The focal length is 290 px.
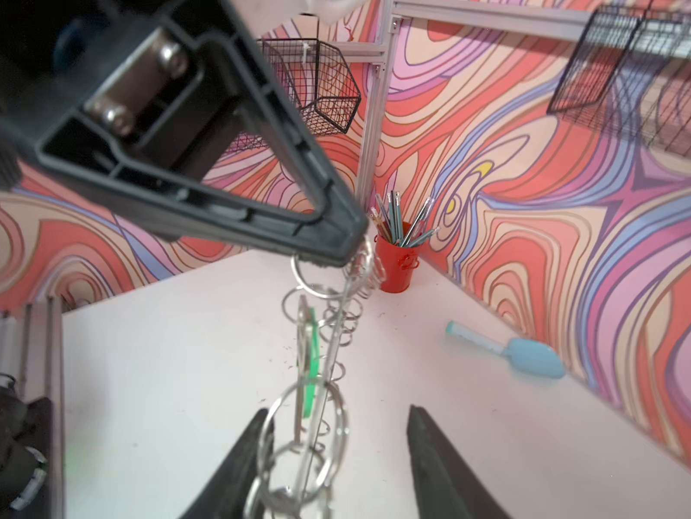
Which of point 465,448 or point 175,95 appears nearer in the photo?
point 175,95

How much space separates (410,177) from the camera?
74.8 cm

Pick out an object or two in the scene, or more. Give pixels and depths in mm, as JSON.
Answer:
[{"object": "red tin pot", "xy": [396, 265], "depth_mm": 588}, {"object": "light blue plastic scoop", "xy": [534, 357], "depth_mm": 531}]

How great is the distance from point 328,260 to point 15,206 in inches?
24.34

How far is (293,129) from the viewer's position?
0.08 meters

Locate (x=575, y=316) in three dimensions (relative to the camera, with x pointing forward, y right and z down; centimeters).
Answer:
(53.6, 41.4, 9.6)

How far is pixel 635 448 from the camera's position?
45.0cm

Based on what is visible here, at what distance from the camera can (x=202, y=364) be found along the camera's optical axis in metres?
0.46

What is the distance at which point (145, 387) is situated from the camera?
1.396 feet

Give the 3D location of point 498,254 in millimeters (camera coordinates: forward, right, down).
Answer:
(617, 319, -9)

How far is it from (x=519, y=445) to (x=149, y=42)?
56.1 cm

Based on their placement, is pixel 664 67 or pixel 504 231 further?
pixel 504 231

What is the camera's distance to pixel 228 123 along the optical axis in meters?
0.10

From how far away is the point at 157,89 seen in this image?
77 mm

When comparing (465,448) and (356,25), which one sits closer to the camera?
(465,448)

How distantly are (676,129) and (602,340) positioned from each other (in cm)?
31.4

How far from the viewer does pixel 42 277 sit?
19.53 inches

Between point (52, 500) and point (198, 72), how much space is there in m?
0.48
